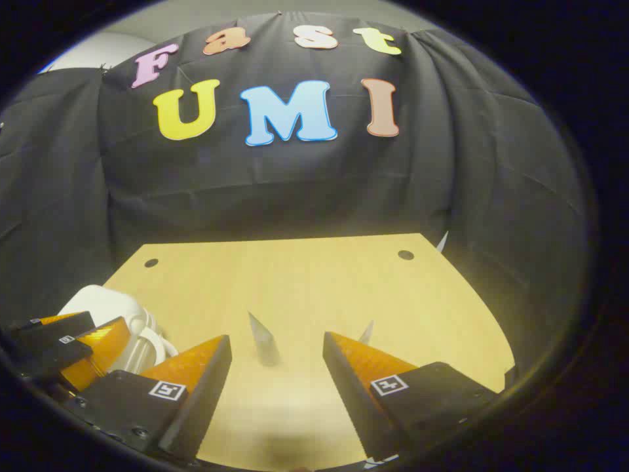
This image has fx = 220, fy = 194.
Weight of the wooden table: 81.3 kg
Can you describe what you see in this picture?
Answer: A wide-angle view shows gripper fingers with orange parts over a light wooden table, with a white object on the left and a black cloth behind carrying colourful letters.
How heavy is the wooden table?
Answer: The wooden table weighs 81.3 kg.
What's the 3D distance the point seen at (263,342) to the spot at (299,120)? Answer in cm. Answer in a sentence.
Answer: They're about 78.4 cm apart.
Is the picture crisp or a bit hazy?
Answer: It is a bit hazy and soft, with dark edges around the round fisheye view.
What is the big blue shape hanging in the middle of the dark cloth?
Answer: It is a blue letter M.
